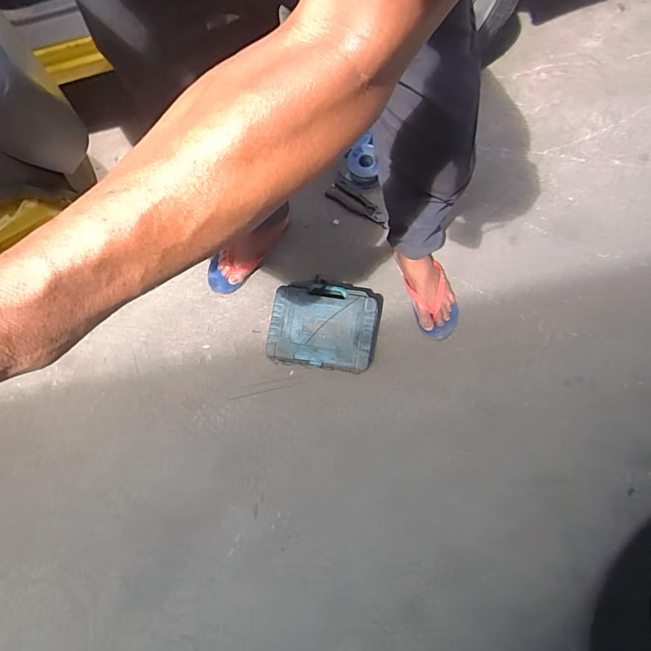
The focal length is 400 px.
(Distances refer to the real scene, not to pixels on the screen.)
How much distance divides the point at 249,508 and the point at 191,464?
167mm

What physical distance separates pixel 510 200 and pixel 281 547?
99.3cm

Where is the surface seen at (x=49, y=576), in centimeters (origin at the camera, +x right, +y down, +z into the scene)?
(-59.8, 54.4, 85.9)

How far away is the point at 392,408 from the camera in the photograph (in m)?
0.910

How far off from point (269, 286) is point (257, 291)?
0.114 ft

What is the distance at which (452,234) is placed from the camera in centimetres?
100.9

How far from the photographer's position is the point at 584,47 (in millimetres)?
1138

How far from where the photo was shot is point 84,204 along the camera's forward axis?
184 millimetres

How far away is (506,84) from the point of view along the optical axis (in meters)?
1.163

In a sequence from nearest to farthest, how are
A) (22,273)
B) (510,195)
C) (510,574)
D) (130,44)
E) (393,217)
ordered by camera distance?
(22,273), (130,44), (393,217), (510,574), (510,195)

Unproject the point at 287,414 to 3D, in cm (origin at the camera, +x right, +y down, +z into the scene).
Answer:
(-9.0, 20.9, 93.3)

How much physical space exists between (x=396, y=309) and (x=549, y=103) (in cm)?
73.7

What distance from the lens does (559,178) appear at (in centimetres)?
104.3

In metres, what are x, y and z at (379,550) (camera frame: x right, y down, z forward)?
(0.118, 0.489, 0.863)

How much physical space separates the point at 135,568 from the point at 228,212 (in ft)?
3.103

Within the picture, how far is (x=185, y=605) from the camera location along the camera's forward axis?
0.824 m

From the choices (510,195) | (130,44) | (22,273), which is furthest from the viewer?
(510,195)

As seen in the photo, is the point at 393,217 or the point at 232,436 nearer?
the point at 393,217

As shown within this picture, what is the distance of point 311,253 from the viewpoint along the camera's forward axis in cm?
103.8

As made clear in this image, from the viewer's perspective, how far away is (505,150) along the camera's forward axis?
1043 mm

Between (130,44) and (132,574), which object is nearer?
(130,44)

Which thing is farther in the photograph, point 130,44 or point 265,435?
point 265,435

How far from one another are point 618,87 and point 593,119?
5.12 inches
